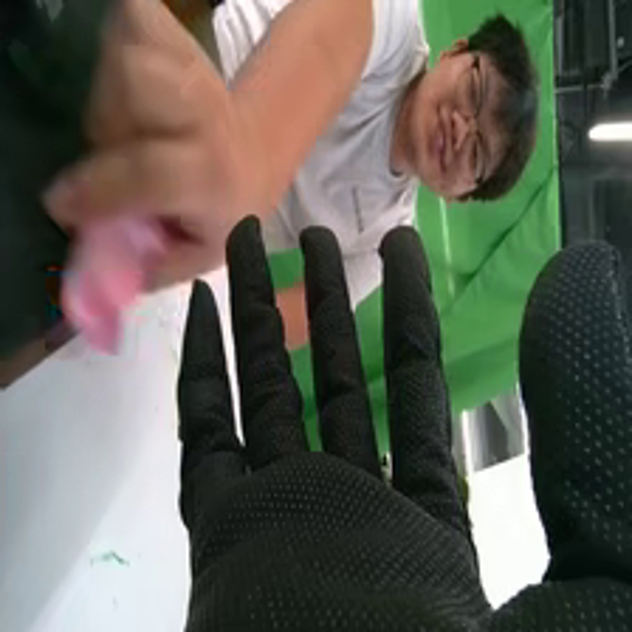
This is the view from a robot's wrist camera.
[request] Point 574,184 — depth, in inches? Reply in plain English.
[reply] Looking through the camera, point 574,184 is about 86.7 in away.
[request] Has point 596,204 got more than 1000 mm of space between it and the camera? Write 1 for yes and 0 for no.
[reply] 1
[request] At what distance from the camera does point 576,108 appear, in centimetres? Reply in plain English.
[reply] In this image, the depth of point 576,108 is roughly 220.9 cm.
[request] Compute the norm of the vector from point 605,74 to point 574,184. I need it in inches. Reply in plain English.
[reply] Point 605,74 and point 574,184 sit about 16.1 in from each other.
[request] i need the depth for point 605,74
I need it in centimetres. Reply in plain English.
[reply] Point 605,74 appears at a camera distance of 207.8 cm.
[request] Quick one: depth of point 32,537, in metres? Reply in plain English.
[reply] Along the camera's viewing axis, point 32,537 is 0.136 m out.
